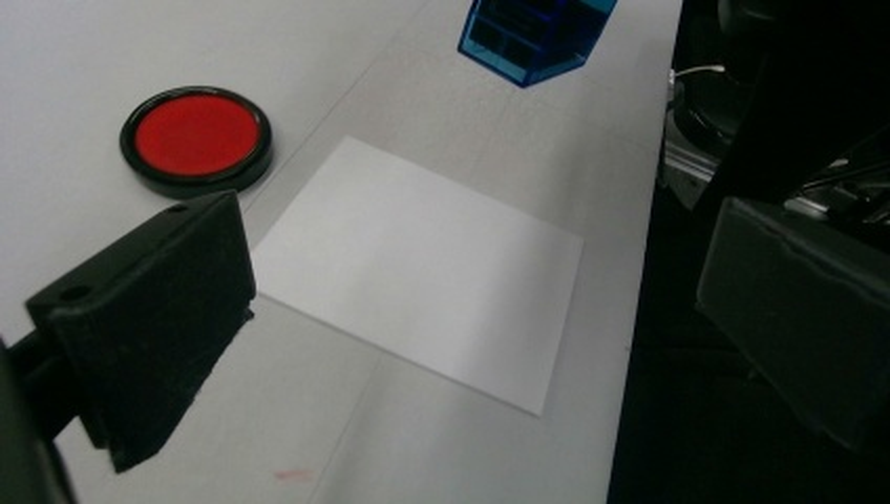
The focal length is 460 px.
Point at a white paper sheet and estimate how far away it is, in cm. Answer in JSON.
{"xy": [404, 257], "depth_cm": 22.5}
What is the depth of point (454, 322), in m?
0.212
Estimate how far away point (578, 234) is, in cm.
25.6
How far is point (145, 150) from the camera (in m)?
0.215
